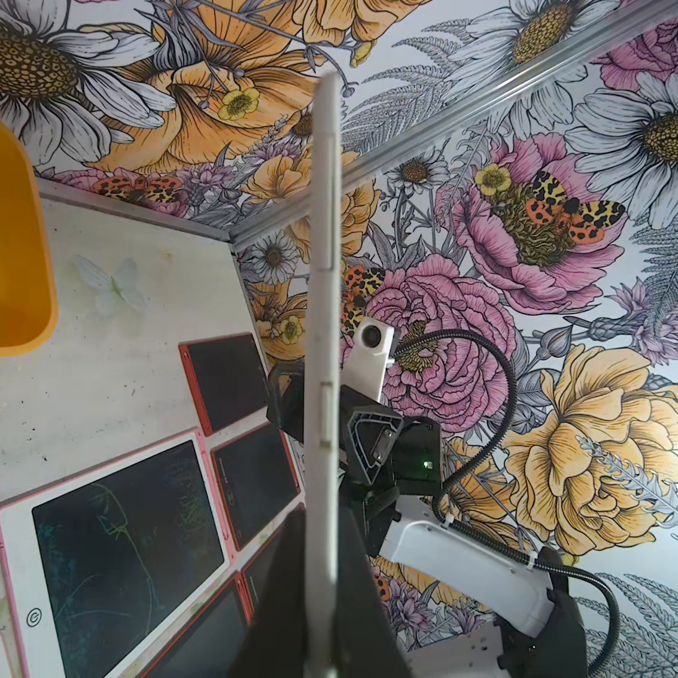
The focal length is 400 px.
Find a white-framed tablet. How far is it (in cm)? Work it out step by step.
Location: (117, 549)
Edge pixels: (10, 608), (222, 526)
Apparent span = √((222 − 10)² + (608 − 526)²) = 227 px
Actual span ≈ 27.0 cm
Distance = focal length × actual span ÷ apparent span = 400 × 27.0 ÷ 227 = 47.6 cm
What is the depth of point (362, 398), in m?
0.39
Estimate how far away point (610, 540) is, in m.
0.71
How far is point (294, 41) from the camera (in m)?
0.50
